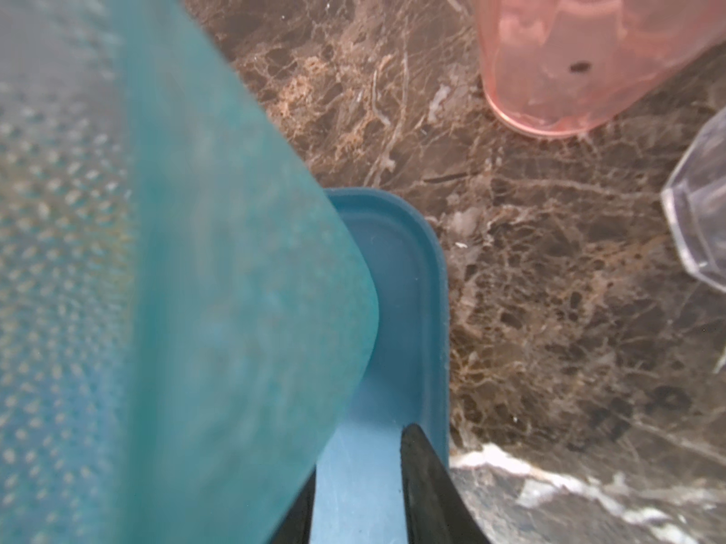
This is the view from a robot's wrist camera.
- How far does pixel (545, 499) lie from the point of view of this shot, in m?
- 0.110 m.
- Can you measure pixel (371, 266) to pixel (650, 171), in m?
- 0.104 m.
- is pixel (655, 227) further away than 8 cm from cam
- Yes.
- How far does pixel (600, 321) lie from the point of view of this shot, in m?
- 0.109 m.
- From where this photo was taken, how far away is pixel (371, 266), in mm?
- 127 mm.
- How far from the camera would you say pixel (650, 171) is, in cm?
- 10.8 cm.
